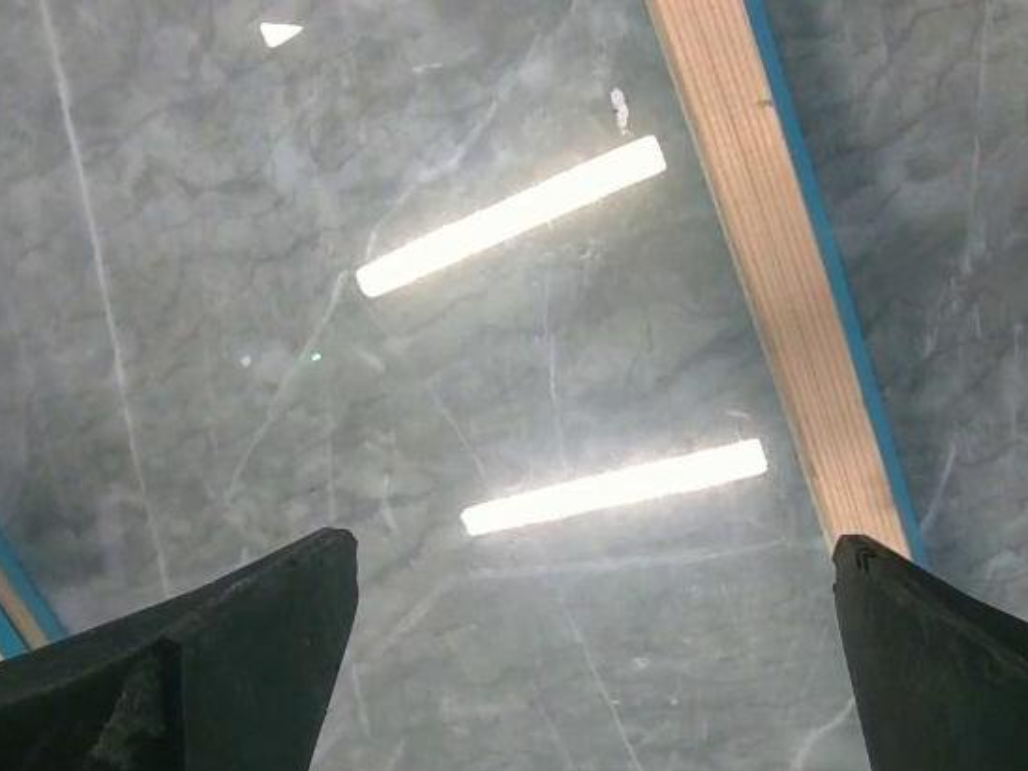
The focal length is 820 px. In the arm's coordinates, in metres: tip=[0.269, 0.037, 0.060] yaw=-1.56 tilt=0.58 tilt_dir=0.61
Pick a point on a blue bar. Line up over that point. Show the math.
Blue bar: at (831, 248)
Where the gripper would land: (675, 444)
Offset right in the picture ≈ 0.033 m
Offset up in the picture ≈ 0.049 m
Picture right, in the arm's axes = (cos(yaw), sin(yaw)) = (cos(-1.56), sin(-1.56)) = (0.011, -1.000)
Picture up, in the arm's axes = (-sin(yaw), cos(yaw)) = (1.000, 0.011)
Move = offset right · picture right + offset up · picture up = 0.033 · (0.011, -1.000) + 0.049 · (1.000, 0.011) = (0.049, -0.032) m
New position = tip + move = (0.269, 0.037) + (0.049, -0.032) = (0.318, 0.005) m
Length of the move = √(0.049² + (-0.032)²) = 0.059 m
Lined up already (within 0.02 m)? 0.059 ≥ 0.02, so no
